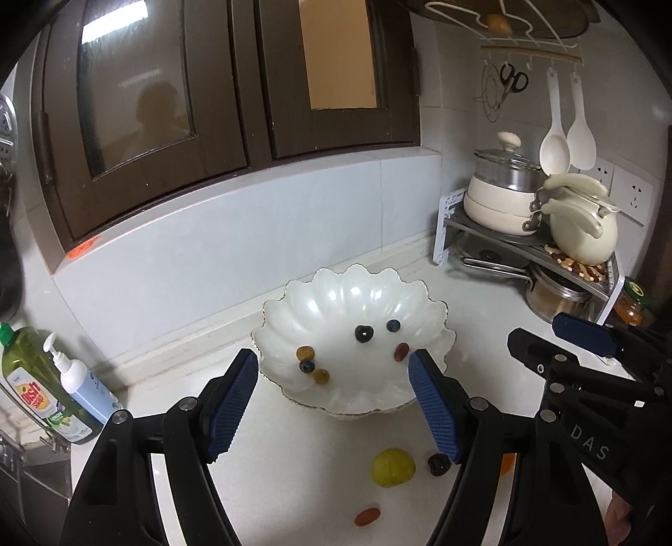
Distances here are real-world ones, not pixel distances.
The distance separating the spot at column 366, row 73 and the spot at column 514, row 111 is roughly 31.4 centimetres.
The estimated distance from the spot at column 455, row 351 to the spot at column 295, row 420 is 26.6 centimetres.
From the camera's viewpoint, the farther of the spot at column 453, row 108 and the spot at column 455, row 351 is the spot at column 453, row 108.
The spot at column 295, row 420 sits 31.1 centimetres from the camera.
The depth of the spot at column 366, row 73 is 39.6 centimetres.
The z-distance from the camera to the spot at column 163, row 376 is 37.1 centimetres.
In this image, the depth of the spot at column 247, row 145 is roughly 36.0 centimetres.
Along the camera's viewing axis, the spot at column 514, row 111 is 33.3 centimetres out.
